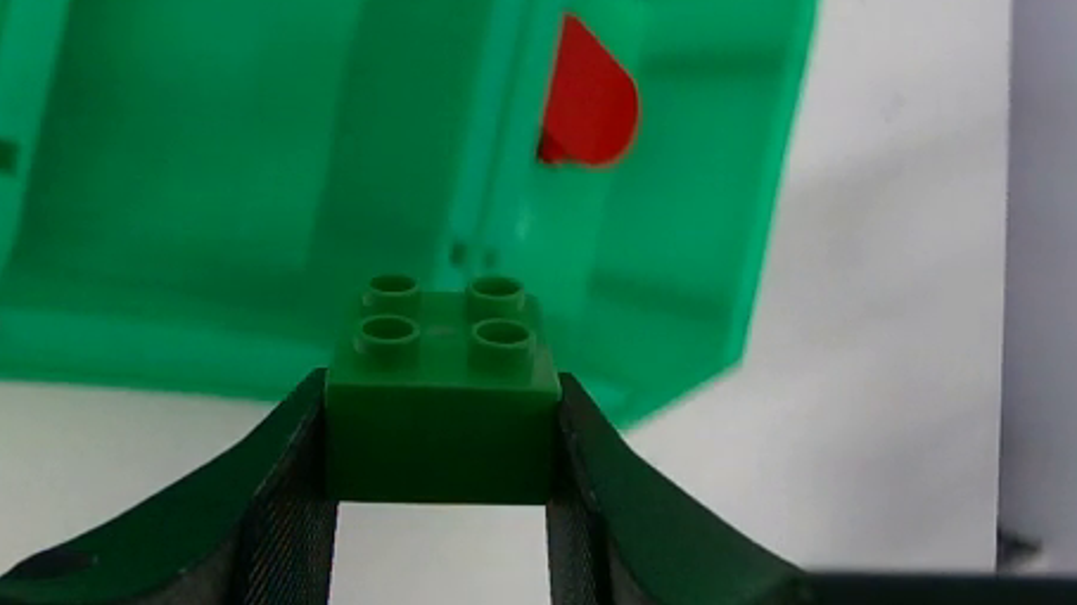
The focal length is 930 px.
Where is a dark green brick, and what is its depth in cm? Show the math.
Location: (442, 383)
Edges: (328, 389), (558, 389)
Apparent span = 558 - 328 = 230 px
Actual span ~ 3.1 cm
Depth = focal length * actual span / apparent span = 930 * 3.1 / 230 = 12.5 cm
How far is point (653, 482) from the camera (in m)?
0.099
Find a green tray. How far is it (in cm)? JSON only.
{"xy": [202, 340], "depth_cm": 24.8}
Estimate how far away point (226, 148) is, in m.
0.282
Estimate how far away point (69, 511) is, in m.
0.275
